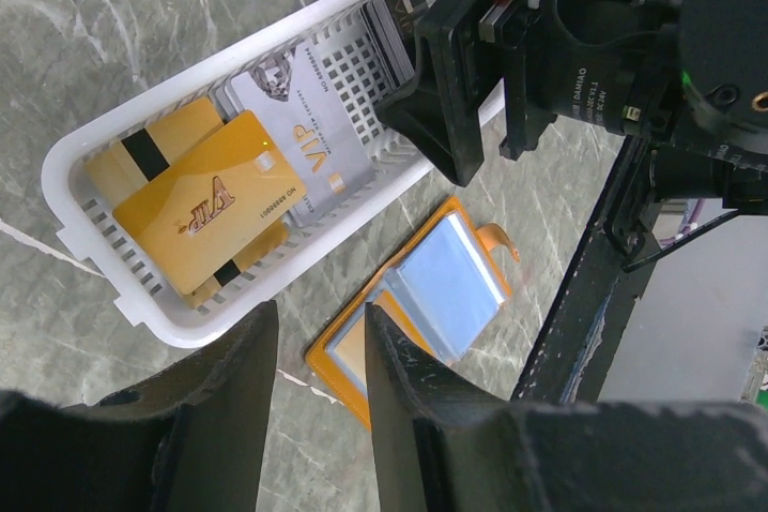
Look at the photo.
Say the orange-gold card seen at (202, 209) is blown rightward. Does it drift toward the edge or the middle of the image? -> the middle
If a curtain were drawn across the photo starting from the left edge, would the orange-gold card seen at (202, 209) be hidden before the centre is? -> yes
